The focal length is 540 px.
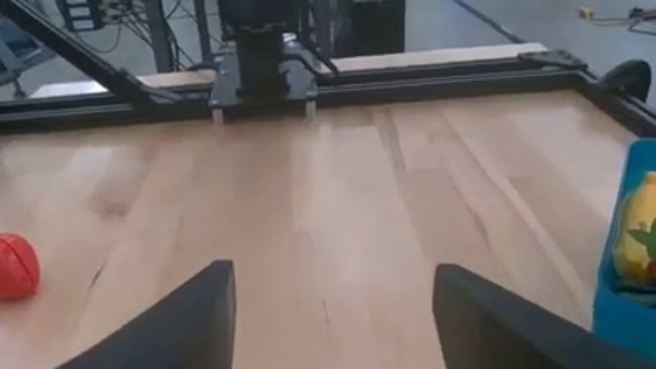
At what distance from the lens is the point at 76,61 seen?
604 millimetres

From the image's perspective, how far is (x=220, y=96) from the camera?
637 millimetres

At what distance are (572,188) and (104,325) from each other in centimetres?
38.4

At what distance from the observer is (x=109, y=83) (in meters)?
0.621

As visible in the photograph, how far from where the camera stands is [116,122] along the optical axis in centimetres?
64.0

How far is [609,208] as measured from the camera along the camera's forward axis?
43.3cm

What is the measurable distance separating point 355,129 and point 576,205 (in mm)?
241

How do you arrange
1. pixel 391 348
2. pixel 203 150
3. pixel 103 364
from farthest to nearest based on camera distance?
1. pixel 203 150
2. pixel 391 348
3. pixel 103 364

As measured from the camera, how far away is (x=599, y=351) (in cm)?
7.0

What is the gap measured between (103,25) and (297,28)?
1609 mm

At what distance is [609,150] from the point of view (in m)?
0.518

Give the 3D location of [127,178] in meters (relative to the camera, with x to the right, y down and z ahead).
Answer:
(-0.200, -0.006, 0.520)

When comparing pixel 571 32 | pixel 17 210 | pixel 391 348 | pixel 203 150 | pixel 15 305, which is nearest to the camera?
pixel 391 348

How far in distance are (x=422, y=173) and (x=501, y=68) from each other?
10.47 inches

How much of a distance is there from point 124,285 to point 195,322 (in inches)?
13.04

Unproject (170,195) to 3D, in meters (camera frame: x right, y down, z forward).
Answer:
(-0.146, 0.010, 0.485)

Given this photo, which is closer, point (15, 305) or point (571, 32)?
point (15, 305)

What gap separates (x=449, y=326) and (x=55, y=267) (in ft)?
1.238

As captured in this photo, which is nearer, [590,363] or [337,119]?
[590,363]

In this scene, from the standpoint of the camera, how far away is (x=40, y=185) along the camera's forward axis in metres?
0.516

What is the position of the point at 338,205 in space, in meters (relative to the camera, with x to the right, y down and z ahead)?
(0.008, 0.018, 0.457)

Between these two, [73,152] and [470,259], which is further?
[73,152]

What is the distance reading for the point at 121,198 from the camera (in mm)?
484
